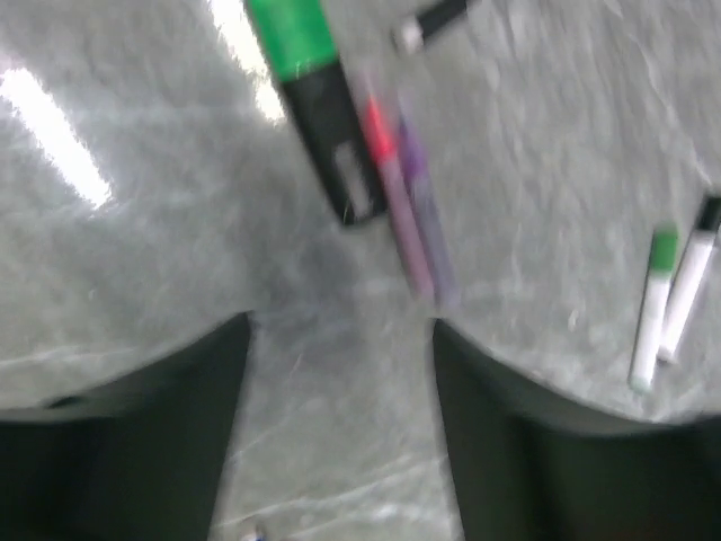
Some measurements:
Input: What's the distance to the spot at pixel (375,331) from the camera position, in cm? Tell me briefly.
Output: The z-distance from the camera to the spot at pixel (375,331) is 24.5cm.
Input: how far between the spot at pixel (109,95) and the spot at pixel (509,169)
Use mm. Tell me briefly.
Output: Between the spot at pixel (109,95) and the spot at pixel (509,169), the distance is 189mm.
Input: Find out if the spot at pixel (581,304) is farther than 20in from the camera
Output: no
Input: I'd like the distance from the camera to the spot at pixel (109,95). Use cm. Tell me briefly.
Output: The spot at pixel (109,95) is at a depth of 17.1cm.
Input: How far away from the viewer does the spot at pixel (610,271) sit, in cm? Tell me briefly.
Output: The spot at pixel (610,271) lies at roughly 28.1cm from the camera.
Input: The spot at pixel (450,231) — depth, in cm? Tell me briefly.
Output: The spot at pixel (450,231) lies at roughly 23.7cm from the camera.
